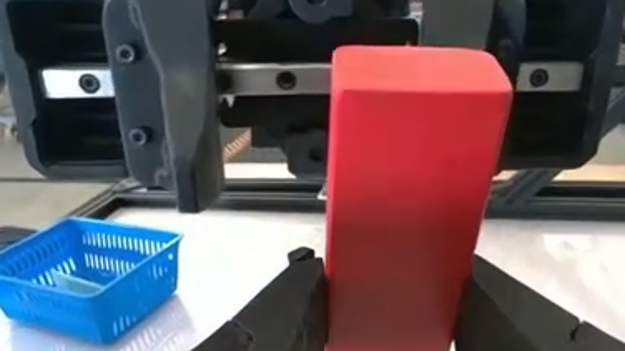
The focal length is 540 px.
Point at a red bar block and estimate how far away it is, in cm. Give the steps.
Position in the image: (406, 217)
Opposite edges: (325, 225), (478, 233)
Size in pixels = √((478 - 325)² + (233 - 225)²) = 153 px
True size ≈ 2.7 cm
Distance = focal length · true size / size in pixels = 540 · 2.7 / 153 = 9.5 cm
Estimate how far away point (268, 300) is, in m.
0.081
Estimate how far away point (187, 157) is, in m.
0.118
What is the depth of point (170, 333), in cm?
45.4
